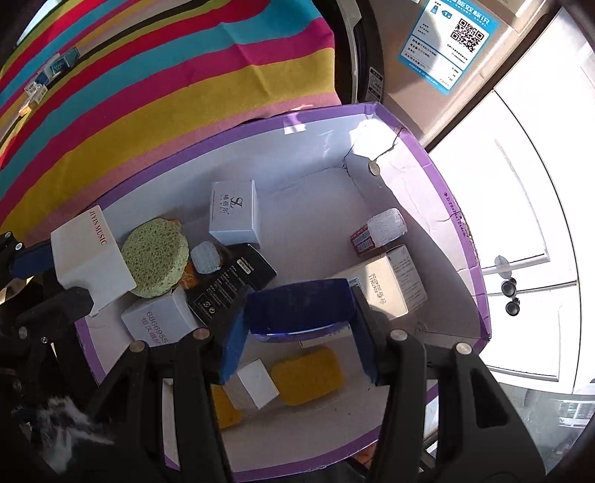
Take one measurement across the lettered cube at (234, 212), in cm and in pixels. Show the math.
Real size ≈ 3.7 cm
Edge pixels: (209, 213), (258, 212)
Size in the image = √((258 - 209)² + (213 - 212)²) = 49 px
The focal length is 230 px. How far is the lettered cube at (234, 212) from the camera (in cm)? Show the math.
Depth = focal length · real size / size in the image = 230 · 3.7 / 49 = 17.4 cm
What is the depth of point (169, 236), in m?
0.183
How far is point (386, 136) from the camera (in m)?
0.191
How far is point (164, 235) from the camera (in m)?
0.185
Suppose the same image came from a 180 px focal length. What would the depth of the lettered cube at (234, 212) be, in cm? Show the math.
Depth = focal length · real size / size in the image = 180 · 3.7 / 49 = 13.6 cm
